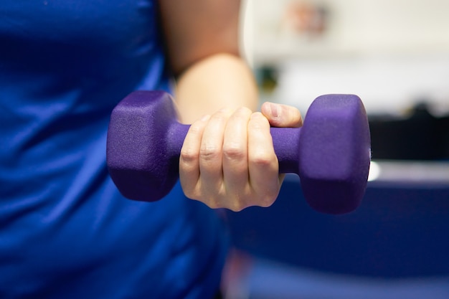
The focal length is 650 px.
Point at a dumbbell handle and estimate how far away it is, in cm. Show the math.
Pixel: (279, 143)
Endpoints: (168, 138), (296, 149)
Size in pixels = sqrt((296 - 168)**2 + (149 - 138)**2) = 128 px
Real size ~ 9.8 cm
Depth = focal length * real size / size in pixels = 650 * 9.8 / 128 = 49.8 cm
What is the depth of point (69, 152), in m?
0.61
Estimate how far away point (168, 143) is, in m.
0.53
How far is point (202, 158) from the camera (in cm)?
50.2
